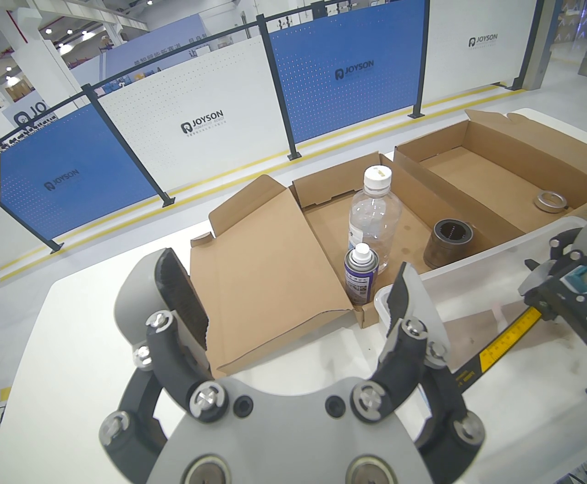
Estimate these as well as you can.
Input: Could you estimate how far the spot at pixel (x=209, y=388) is from the camera? Use mm. Reply in plain English.
Output: About 63 mm from the camera.
Input: So how far away from us is the spot at pixel (x=228, y=383) in this picture? Use mm. Reply in plain English.
Output: Maybe 66 mm.
Input: How far apart, point to point, are the spot at pixel (x=228, y=383) and the spot at pixel (x=433, y=325)? Use mm. Reply in plain English.
Output: Close to 82 mm.
Input: What is the Euclidean distance between the spot at pixel (x=69, y=154) and the spot at pixel (x=350, y=23)? Use mm. Reply in plain English.
Output: Best guess: 2728 mm.
Input: Range to the spot at pixel (x=381, y=205)? Use mm. Reply in plain English.
Output: 269 mm, roughly.
